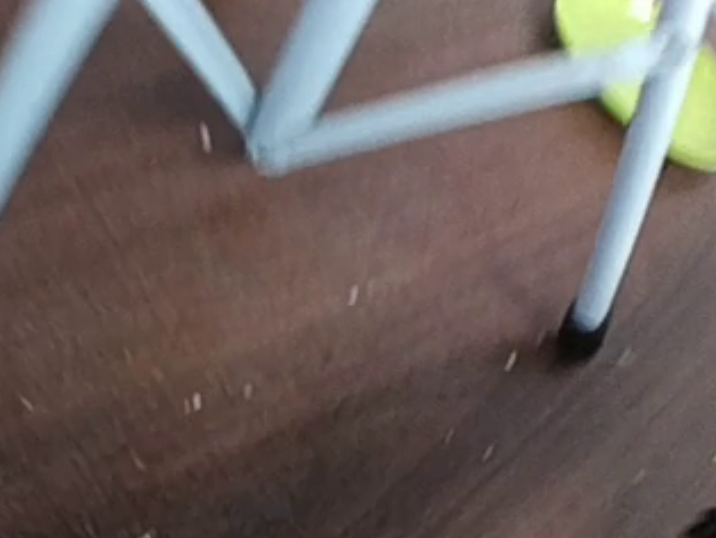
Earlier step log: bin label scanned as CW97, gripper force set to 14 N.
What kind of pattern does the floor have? Streaky wood grain
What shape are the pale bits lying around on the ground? They're thin and elongated, like little slivers or grains.
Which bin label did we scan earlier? CW97
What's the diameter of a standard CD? 12 cm
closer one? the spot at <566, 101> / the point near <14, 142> That would be the point near <14, 142>.
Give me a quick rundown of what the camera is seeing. A blurry, close view of a dark brown wood-look floor with small pale bits scattered on it. Light blue-grey metal tubes, one ending in a black foot, cross the upper part and right side. Part of a bright yellow-green object shows at the top right.
